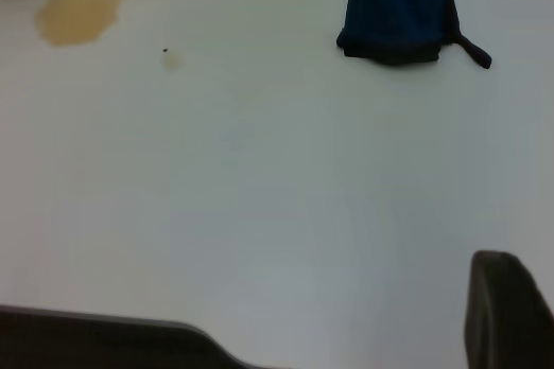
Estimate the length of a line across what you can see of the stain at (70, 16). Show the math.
Actual size ≈ 7.8 cm
Edge pixels: (37, 25), (119, 5)
Size in pixels = √((119 - 37)² + (25 - 5)²) = 84 px
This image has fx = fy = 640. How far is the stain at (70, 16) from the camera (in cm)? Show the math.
Depth = focal length · actual size / size in pixels = 640 · 7.8 / 84 = 59.4 cm
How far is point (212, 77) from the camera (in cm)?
58.0
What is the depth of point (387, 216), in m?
0.500
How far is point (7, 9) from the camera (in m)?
0.631
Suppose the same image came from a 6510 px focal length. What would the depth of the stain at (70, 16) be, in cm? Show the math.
Depth = focal length · actual size / size in pixels = 6510 · 7.8 / 84 = 604.5 cm
